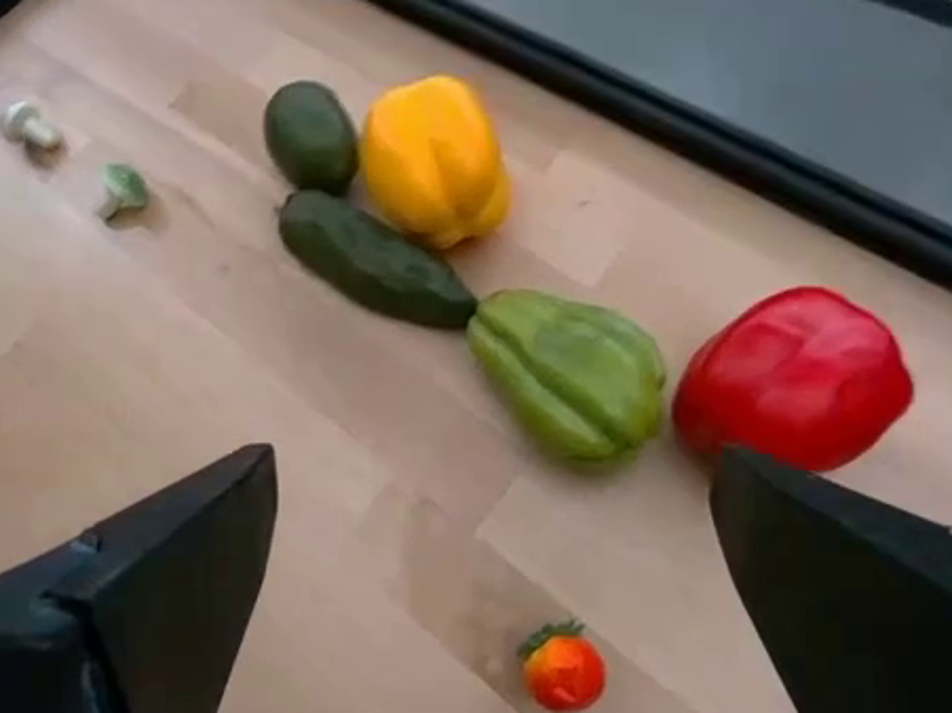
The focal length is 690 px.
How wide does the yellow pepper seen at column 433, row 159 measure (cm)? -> 7
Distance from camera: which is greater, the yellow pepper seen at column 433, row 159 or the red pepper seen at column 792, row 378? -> yellow pepper
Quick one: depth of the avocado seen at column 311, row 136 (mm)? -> 387
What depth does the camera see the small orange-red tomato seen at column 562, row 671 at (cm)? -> 28
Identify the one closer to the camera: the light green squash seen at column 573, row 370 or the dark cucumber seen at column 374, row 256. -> light green squash
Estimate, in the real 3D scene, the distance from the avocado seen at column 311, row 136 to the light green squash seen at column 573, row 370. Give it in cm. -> 21
